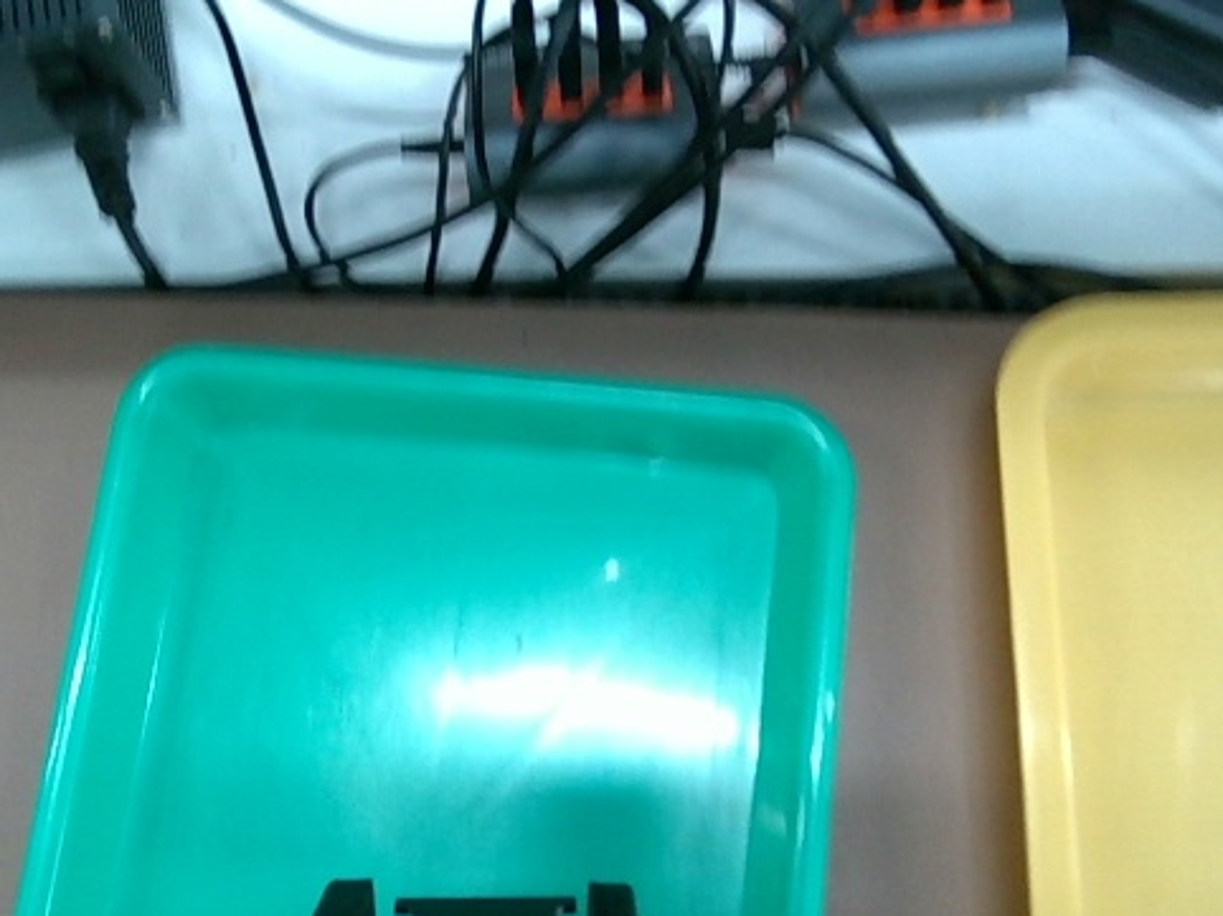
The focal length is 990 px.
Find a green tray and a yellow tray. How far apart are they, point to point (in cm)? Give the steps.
Green tray: pixel (432, 633), depth ~ 34.2 cm
Yellow tray: pixel (1178, 432), depth ~ 33.5 cm
Gap in the image plane ~ 26.7 cm
Depth gap = 34.2 - 33.5 = 0.7 cm
Straight-line distance = sqrt(gap in the image plane**2 + depth gap**2) = sqrt(26.7**2 + 0.7**2) = 26.7 cm
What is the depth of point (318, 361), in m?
0.34
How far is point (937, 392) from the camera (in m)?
0.34
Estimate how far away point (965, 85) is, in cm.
34.8
